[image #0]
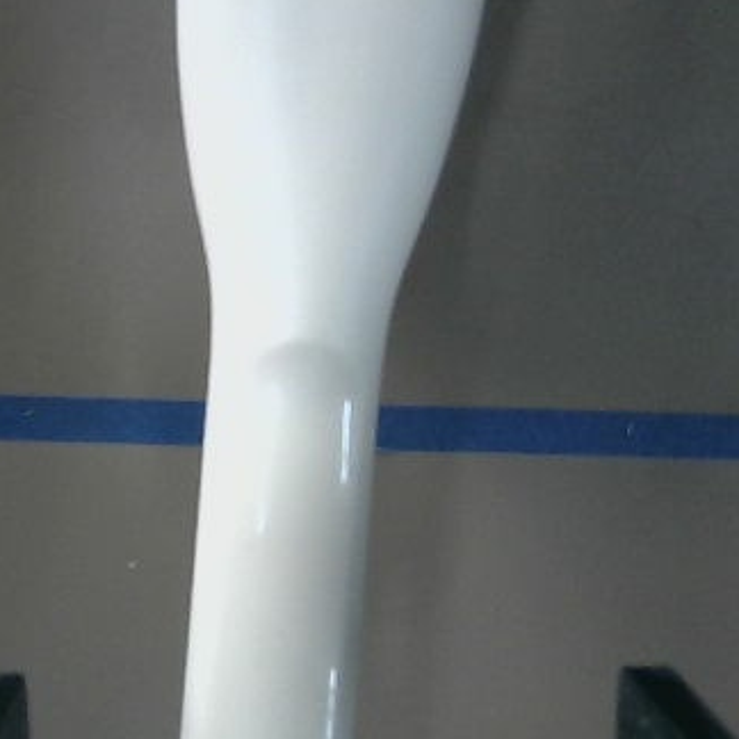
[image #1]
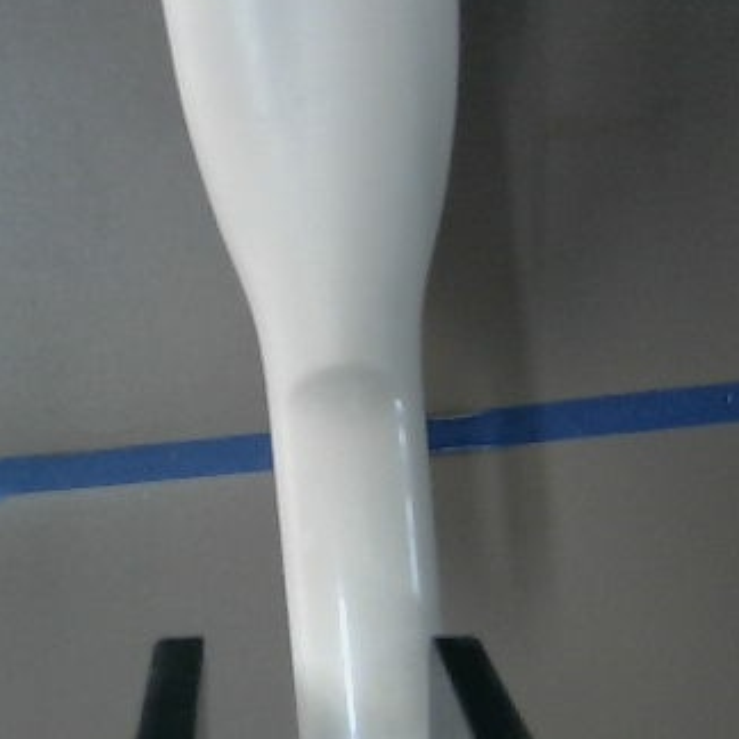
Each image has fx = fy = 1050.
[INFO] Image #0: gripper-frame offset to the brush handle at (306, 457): 0.3 cm left, 4.3 cm up, 1.9 cm back.
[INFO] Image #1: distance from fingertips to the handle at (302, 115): 8.9 cm.
